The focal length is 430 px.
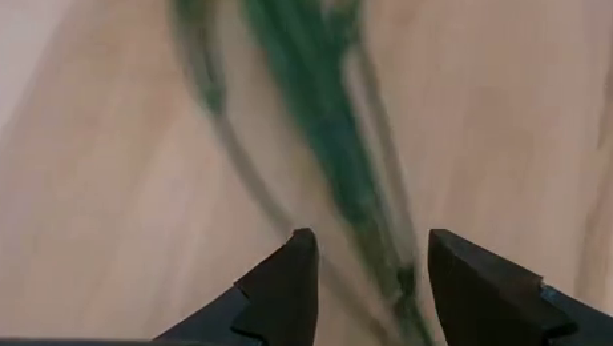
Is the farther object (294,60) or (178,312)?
(294,60)

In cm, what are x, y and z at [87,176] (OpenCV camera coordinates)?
(-6.6, 0.1, 13.3)

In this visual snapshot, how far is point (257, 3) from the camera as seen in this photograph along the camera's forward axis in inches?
5.92

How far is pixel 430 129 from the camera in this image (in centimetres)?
13.9

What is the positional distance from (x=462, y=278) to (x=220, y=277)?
7.1 centimetres

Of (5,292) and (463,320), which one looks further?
(5,292)

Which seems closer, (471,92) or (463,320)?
(463,320)

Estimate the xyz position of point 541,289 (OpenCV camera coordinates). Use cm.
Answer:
(4.0, 2.0, 7.0)

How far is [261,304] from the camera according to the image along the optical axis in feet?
0.223

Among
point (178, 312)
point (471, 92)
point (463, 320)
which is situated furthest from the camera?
point (471, 92)

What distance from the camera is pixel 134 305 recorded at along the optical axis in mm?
123

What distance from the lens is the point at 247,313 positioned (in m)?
0.065

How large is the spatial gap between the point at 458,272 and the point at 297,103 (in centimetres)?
7.8

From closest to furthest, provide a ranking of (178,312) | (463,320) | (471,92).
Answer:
(463,320)
(178,312)
(471,92)

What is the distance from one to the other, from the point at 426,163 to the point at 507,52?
52mm

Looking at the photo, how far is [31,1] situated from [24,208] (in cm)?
7.0

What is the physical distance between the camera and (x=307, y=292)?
85mm

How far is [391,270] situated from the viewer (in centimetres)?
12.7

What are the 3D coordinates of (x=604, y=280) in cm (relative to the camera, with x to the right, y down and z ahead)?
(9.3, 3.3, 12.7)

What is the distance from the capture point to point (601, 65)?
14.7 centimetres

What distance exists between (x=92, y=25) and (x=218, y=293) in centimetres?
9.7

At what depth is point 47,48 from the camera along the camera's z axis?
0.144 m

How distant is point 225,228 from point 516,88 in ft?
0.352
